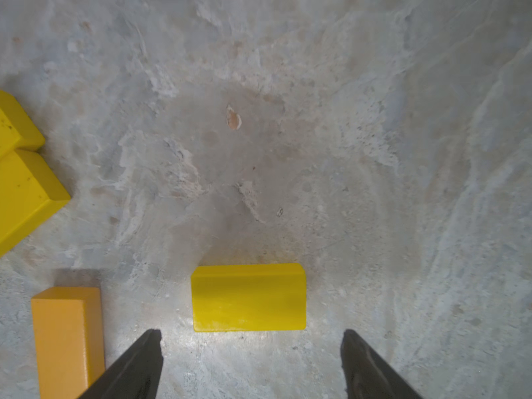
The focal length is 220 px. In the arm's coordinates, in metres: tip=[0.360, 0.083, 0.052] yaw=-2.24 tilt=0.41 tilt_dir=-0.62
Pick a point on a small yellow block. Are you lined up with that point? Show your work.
Small yellow block: at (248, 296)
Where the gripper would land: (250, 315)
Error right in the image ≈ -0.001 m
Error up in the image ≈ 0.009 m
Image right, in the arm's axes = (cos(yaw), sin(yaw)) = (cos(-2.24), sin(-2.24)) = (-0.620, -0.784)
Image up, in the arm's axes = (-sin(yaw), cos(yaw)) = (0.784, -0.620)
Move = error right × image right + error up × image up = -0.001 × (-0.620, -0.784) + 0.009 × (0.784, -0.620) = (0.008, -0.005) m
Target = tip + move = (0.360, 0.083) + (0.008, -0.005) = (0.368, 0.078) m
Length of the move = √(0.008² + (-0.005)²) = 0.009 m
Lined up (within 0.02 m)? 0.009 < 0.02, so yes
